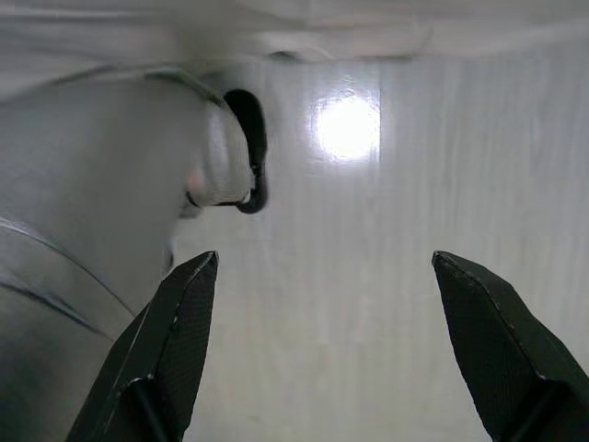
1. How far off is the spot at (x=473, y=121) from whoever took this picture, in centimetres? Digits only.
56.5
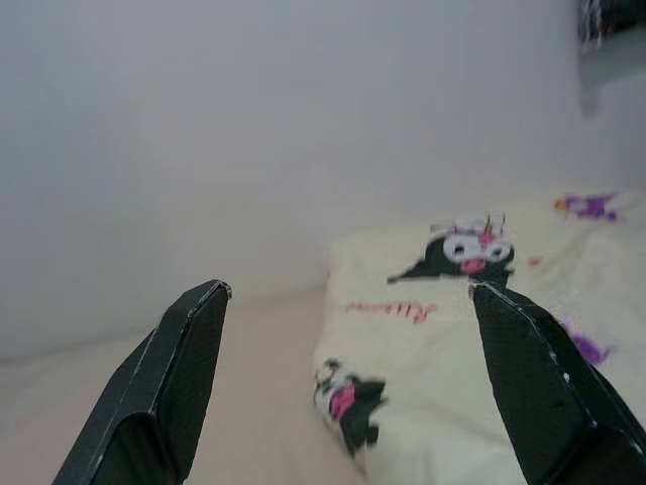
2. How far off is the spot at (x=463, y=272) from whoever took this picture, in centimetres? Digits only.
70.7
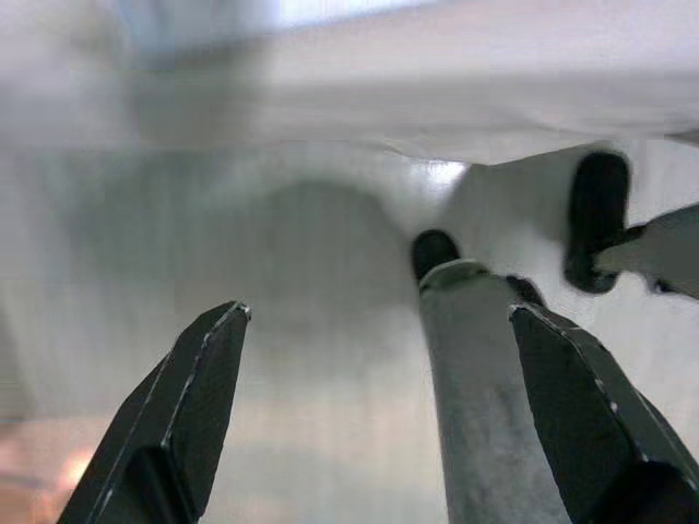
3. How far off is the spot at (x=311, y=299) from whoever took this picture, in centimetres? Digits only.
68.5
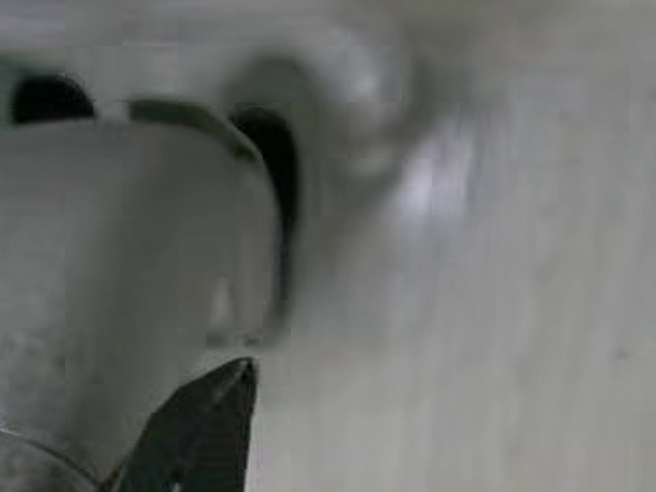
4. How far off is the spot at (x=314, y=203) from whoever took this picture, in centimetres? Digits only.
61.0
